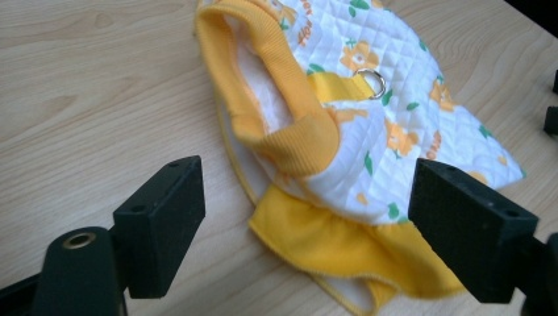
the spot at pixel (x=109, y=133) distance to camera:
15.4 cm.
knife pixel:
No knife in view.
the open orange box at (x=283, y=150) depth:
Not in the image.
distance between the spot at pixel (x=250, y=170) and the spot at pixel (x=533, y=187):
20.1 cm.
Euclidean the orange frill at (x=342, y=248)–the spot at pixel (x=11, y=196):
15.5 cm.
